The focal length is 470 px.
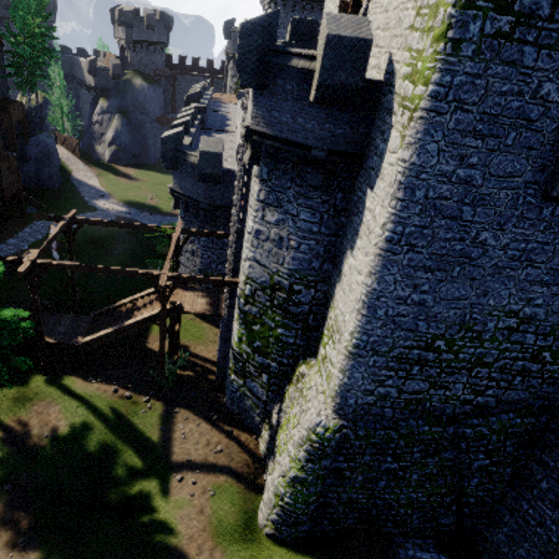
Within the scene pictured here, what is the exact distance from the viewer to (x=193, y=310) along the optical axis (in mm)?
24108

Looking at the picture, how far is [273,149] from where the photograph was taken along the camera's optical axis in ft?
58.7

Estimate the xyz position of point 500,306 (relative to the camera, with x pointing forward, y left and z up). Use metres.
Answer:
(15.19, -6.59, -0.96)

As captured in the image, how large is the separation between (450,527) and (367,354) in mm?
8534

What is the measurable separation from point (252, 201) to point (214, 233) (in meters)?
7.53

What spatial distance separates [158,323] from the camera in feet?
78.7

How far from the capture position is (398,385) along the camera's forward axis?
16.3 metres

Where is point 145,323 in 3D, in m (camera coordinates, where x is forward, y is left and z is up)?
(23.76, 7.03, -2.38)

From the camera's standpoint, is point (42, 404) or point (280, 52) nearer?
point (280, 52)

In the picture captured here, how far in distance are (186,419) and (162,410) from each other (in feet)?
4.40

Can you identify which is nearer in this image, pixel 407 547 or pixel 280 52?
pixel 280 52

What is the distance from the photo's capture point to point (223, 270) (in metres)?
31.8

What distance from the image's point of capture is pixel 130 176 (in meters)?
61.6

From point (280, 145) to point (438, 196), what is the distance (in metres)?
6.37

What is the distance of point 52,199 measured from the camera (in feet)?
164

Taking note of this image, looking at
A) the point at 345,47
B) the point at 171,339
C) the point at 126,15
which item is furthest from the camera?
the point at 126,15

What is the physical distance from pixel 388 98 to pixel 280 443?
13294mm

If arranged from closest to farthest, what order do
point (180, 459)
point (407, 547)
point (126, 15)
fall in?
point (407, 547)
point (180, 459)
point (126, 15)

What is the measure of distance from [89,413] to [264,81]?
16.1 metres

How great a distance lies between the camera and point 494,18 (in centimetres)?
1189

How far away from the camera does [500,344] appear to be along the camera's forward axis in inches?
623

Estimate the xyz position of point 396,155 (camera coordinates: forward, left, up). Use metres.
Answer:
(13.77, -3.01, 3.17)

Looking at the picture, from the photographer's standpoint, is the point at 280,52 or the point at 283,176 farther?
the point at 283,176
